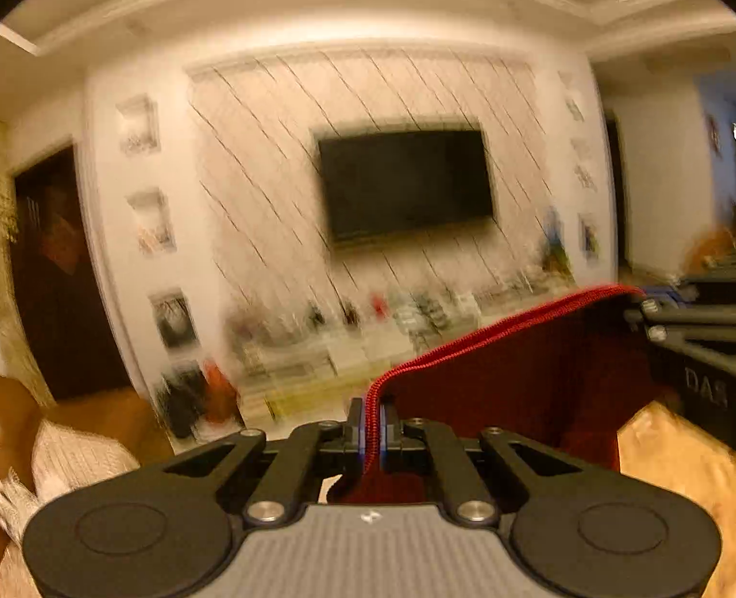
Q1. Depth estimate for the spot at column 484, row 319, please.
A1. 212.9 centimeters

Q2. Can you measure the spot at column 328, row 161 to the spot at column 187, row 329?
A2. 134.5 centimeters

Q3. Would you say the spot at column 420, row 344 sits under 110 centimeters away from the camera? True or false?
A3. false

